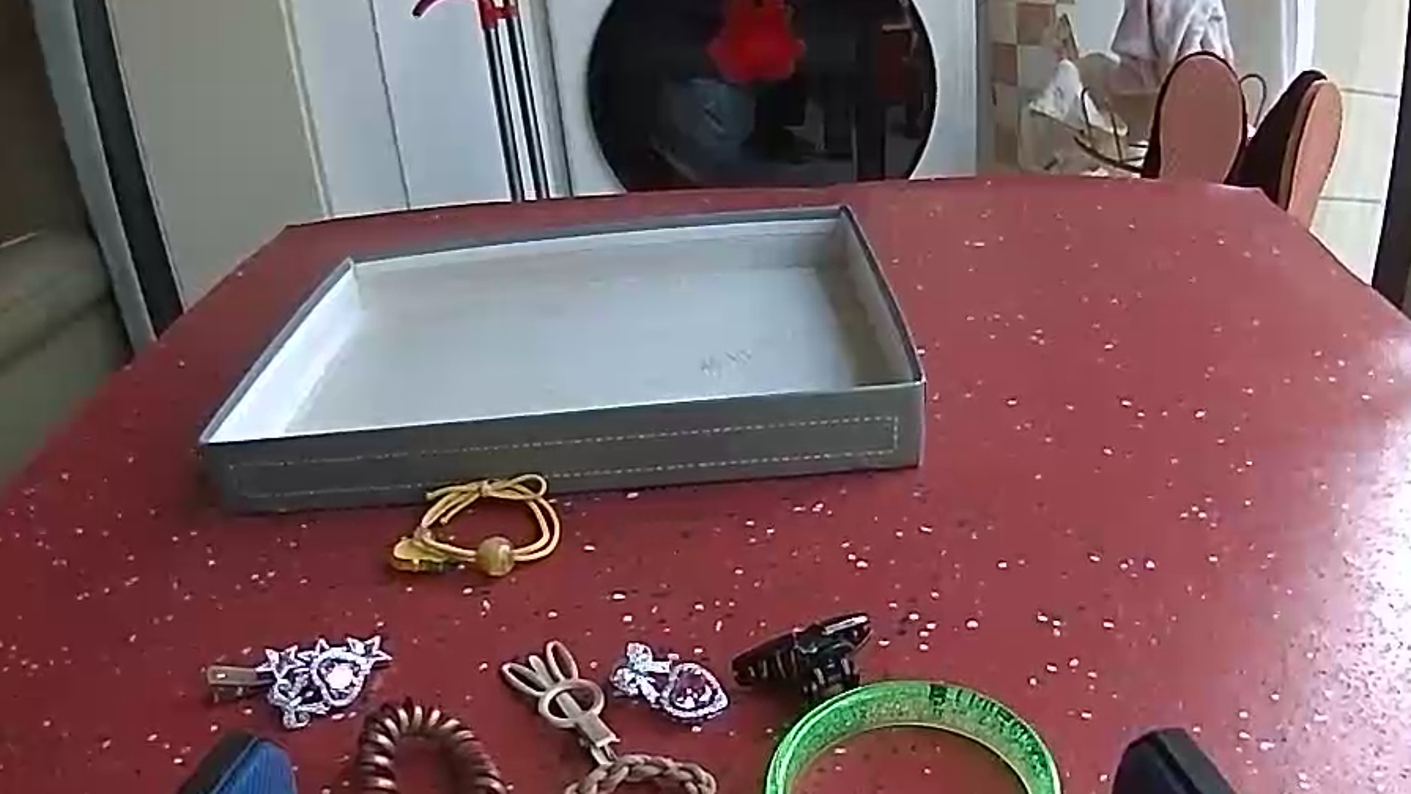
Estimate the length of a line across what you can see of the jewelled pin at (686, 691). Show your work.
Actual size ≈ 3.4 cm
Opposite edges: (615, 665), (727, 707)
Size in the image = √((727 − 615)² + (707 − 665)²) = 120 px
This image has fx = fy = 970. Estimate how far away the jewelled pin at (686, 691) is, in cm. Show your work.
Distance from the camera = focal length × actual size ÷ size in the image = 970 × 3.4 ÷ 120 = 27.5 cm
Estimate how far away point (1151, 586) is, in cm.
29.5
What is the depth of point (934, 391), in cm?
41.4
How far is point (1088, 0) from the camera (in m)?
1.302
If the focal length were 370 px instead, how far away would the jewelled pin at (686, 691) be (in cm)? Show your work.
Distance from the camera = focal length × actual size ÷ size in the image = 370 × 3.4 ÷ 120 = 10.5 cm
